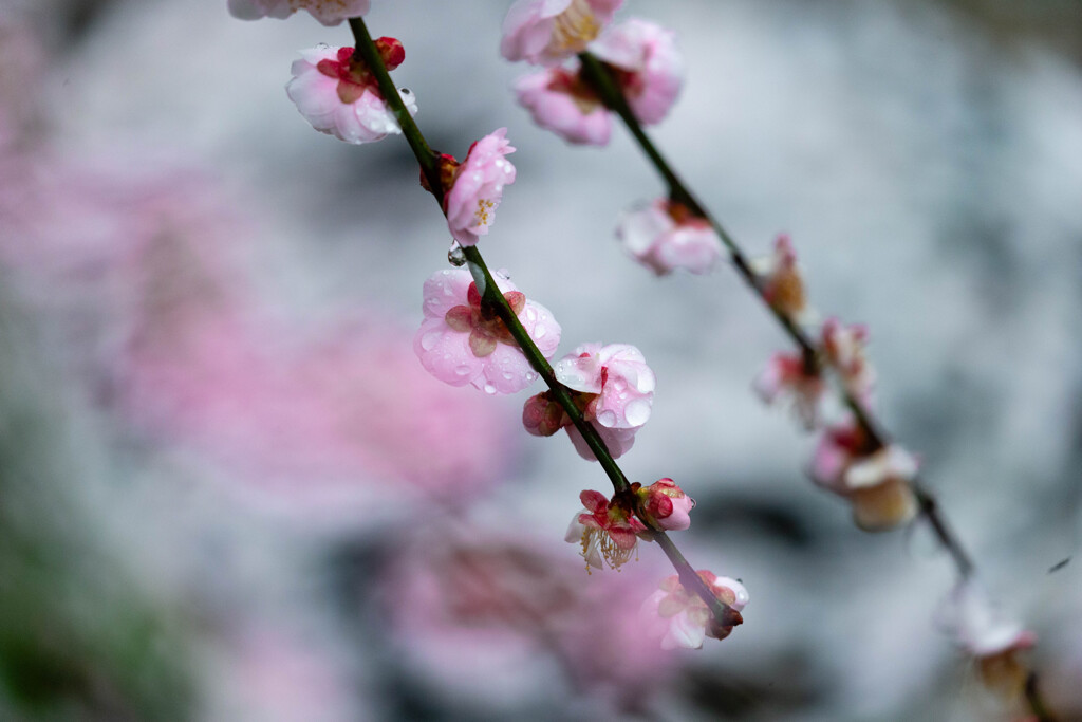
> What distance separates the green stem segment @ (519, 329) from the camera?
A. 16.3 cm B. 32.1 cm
A
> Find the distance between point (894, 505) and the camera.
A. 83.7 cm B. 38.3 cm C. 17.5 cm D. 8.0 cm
C
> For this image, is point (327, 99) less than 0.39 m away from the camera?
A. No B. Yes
B
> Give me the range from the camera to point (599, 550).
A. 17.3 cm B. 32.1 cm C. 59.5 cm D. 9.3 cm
A
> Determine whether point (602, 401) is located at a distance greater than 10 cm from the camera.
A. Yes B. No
A
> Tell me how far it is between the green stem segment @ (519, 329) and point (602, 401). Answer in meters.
0.020 m
